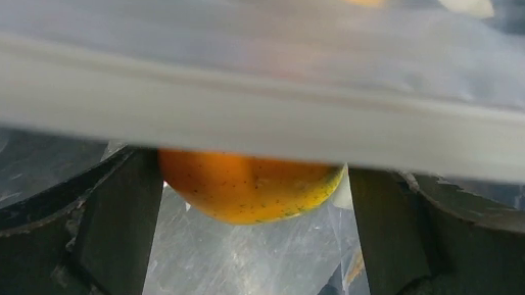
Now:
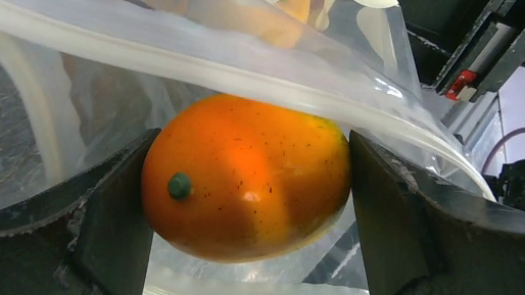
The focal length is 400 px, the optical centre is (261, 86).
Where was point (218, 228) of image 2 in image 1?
moved
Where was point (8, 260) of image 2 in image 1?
on the gripper
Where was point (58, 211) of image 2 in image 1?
on the gripper
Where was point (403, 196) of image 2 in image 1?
on the gripper
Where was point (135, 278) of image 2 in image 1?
on the gripper
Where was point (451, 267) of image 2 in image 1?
on the gripper
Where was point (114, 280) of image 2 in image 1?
on the gripper
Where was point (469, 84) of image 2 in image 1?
moved
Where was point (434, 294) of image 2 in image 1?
on the gripper
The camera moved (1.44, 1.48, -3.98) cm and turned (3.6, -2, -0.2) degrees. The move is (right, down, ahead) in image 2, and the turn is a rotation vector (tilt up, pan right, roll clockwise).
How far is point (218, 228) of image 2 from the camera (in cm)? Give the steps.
Match in image 1: it moved, so can't triangulate
Depth by eye ~ 10.2 cm
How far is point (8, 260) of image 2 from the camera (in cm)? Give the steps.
Match in image 1: it moves with the camera, so can't triangulate
Depth by eye ~ 5.7 cm
